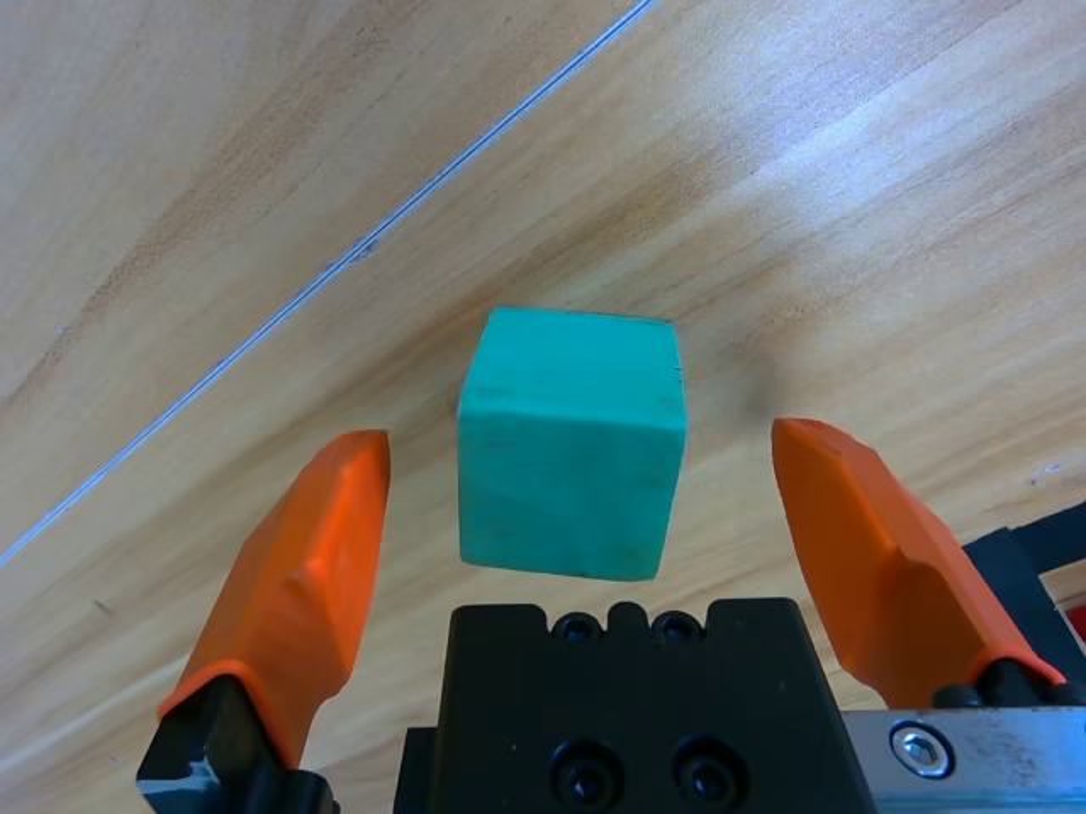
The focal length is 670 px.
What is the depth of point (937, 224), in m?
0.13
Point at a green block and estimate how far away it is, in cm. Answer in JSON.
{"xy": [572, 441], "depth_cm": 11.8}
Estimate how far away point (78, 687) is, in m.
0.26
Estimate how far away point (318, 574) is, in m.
0.10
